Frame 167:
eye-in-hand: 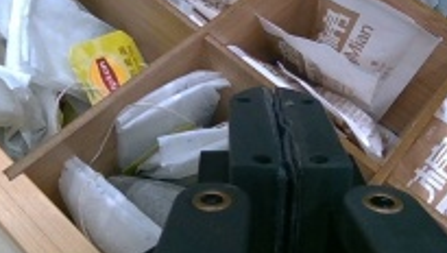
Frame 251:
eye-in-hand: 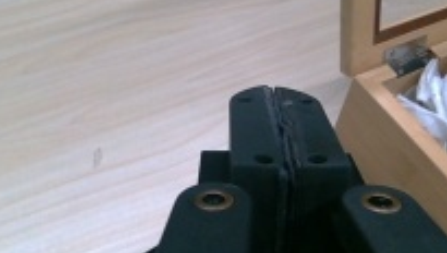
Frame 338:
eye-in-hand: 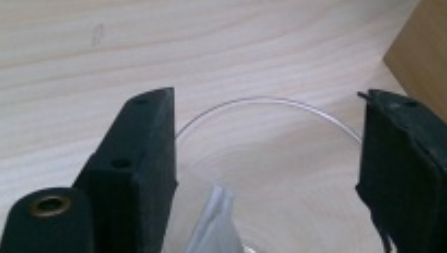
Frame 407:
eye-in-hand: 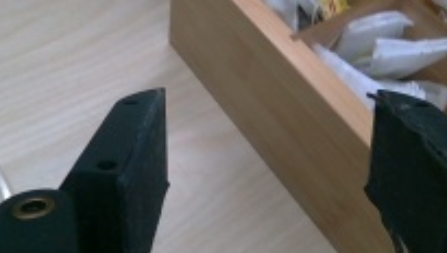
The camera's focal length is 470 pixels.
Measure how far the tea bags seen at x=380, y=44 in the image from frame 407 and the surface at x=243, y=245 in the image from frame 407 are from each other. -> 11.1 centimeters
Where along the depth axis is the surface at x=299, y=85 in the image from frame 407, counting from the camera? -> 19.2 centimeters
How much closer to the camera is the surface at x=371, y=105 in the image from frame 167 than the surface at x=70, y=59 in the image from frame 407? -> 8.3 centimeters
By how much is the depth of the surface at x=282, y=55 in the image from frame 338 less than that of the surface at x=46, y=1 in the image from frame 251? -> 17.1 centimeters
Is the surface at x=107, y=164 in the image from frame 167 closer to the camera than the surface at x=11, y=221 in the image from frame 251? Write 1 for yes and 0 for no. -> 1
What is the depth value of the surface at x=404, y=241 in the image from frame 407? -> 8.9 centimeters
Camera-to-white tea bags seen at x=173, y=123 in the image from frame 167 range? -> 14.5 centimeters
